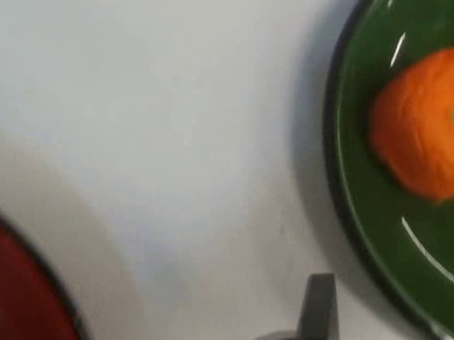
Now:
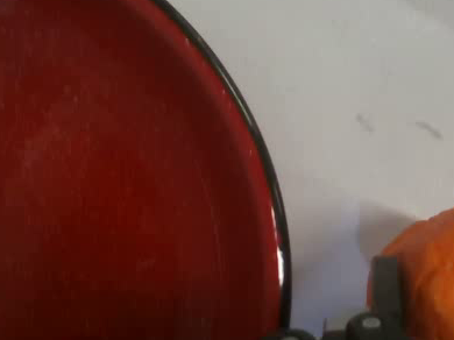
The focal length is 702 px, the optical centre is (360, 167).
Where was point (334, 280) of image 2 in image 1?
out of view
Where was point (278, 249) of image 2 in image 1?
out of view
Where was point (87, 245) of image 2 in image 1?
out of view
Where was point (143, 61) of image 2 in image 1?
out of view
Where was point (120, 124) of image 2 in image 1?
out of view
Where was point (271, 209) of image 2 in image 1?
out of view
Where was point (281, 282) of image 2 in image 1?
out of view
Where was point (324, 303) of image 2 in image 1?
out of view
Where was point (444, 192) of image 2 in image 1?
out of view
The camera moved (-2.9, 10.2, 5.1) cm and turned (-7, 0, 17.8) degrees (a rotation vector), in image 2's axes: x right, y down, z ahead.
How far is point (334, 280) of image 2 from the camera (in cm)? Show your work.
Same point in image 1: out of view, so can't triangulate
Depth ~ 25.7 cm
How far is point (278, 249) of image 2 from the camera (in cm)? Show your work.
Same point in image 1: out of view, so can't triangulate
Depth ~ 21.4 cm
